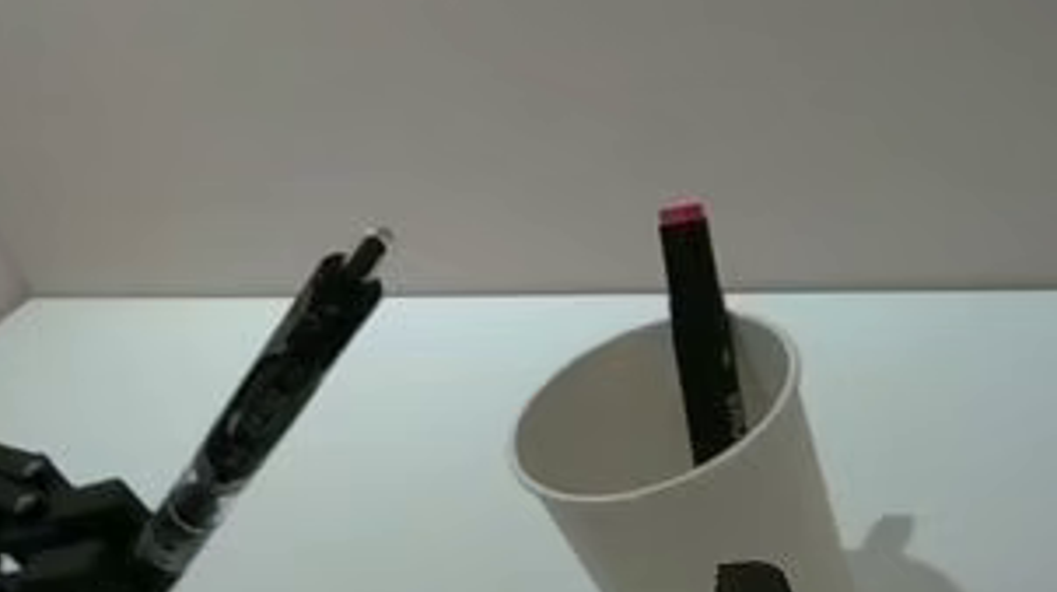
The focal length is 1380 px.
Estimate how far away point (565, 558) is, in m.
0.552
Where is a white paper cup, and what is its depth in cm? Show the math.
Pixel: (652, 523)
Edges: (592, 579), (818, 468)
Span in the image = √((818 - 592)² + (579 - 468)²) = 252 px
Real span ≈ 7.1 cm
Depth = focal length × real span / span in the image = 1380 × 7.1 / 252 = 38.9 cm
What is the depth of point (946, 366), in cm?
55.1
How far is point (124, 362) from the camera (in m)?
0.905
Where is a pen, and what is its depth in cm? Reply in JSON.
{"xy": [260, 408], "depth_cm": 23.9}
